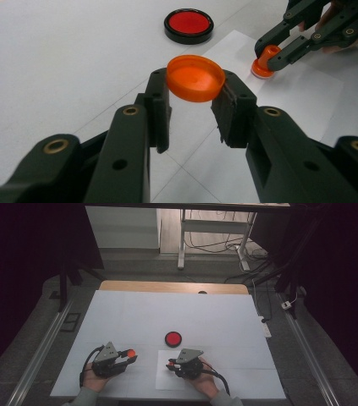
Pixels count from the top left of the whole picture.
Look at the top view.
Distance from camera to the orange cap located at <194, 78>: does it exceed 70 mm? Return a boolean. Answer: true
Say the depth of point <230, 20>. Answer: roughly 28.2 cm
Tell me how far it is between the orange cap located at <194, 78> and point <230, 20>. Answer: roughly 22.5 cm
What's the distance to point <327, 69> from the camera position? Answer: roughly 22.7 cm
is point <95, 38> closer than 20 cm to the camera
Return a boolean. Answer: false
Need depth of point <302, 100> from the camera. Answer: roughly 19.7 cm
